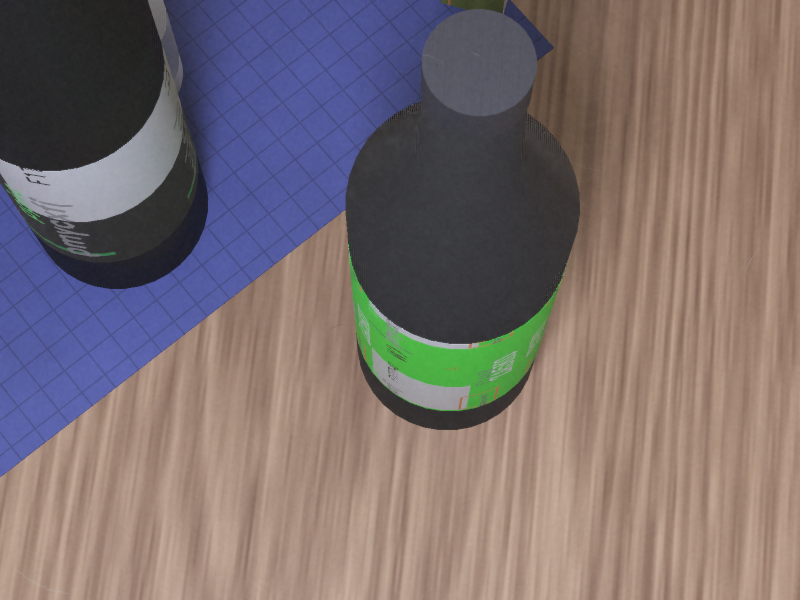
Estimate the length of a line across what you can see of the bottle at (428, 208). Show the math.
Actual size ≈ 7.4 cm
Endpoints: (348, 182), (568, 255)
Size in pixels = √((568 - 348)² + (255 - 182)²) = 232 px
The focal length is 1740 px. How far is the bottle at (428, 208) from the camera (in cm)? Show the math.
Depth = focal length × actual size / size in pixels = 1740 × 7.4 / 232 = 55.5 cm
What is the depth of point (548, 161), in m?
0.537
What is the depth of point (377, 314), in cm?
59.7
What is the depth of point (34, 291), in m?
0.747
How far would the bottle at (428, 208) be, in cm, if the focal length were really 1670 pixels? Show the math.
Depth = focal length × actual size / size in pixels = 1670 × 7.4 / 232 = 53.3 cm
